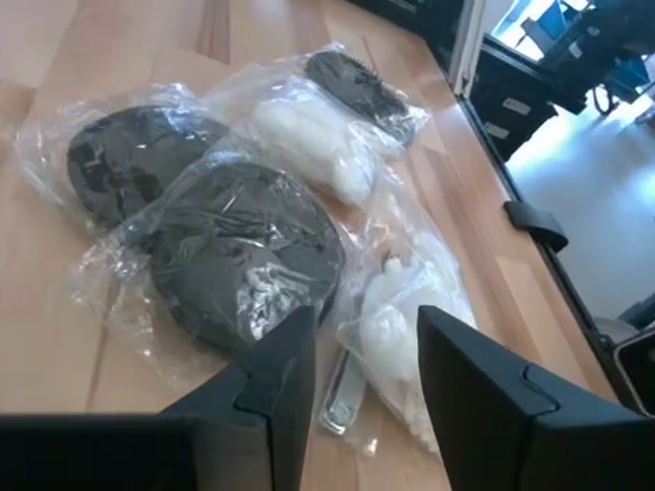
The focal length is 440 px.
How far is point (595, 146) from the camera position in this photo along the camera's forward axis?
3638mm

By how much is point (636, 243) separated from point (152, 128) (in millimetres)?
3197

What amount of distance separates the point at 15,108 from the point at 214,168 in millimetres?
86

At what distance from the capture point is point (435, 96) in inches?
16.48

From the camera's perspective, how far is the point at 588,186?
2946mm

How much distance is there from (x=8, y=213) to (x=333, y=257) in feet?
0.416

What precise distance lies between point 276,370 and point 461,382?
0.033 m

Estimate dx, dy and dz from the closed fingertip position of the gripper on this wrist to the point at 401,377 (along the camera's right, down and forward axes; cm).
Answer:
(1.5, 2.8, 5.0)

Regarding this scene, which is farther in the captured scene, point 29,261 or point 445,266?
point 445,266

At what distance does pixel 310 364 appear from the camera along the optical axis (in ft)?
0.282

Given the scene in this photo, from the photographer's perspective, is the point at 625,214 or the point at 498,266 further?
the point at 625,214

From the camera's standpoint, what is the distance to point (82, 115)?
0.652 ft

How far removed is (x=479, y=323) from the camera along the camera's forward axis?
9.36 inches

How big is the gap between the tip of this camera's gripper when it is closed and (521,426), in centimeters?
5.2

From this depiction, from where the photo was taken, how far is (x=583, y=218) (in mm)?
2544

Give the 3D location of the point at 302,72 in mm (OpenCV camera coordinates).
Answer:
(-18, -123, 315)

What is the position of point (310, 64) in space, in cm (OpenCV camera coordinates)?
(-1.2, -13.1, 32.2)

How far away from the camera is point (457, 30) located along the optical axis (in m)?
0.461

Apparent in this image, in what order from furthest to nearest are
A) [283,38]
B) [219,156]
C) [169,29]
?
[283,38], [169,29], [219,156]

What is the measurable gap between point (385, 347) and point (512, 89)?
52.4 centimetres

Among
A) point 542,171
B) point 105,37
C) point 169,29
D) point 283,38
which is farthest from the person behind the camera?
point 542,171

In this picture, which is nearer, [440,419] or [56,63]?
[440,419]

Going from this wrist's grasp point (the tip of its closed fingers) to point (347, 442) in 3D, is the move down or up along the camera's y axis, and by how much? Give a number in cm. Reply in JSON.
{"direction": "down", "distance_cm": 5.2}

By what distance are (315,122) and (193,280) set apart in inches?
4.59

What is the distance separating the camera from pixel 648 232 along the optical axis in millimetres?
2931

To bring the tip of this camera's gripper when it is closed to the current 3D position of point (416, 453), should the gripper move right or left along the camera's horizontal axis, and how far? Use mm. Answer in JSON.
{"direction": "right", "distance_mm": 24}

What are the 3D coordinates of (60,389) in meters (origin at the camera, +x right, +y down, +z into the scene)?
(-0.079, 0.042, 0.130)
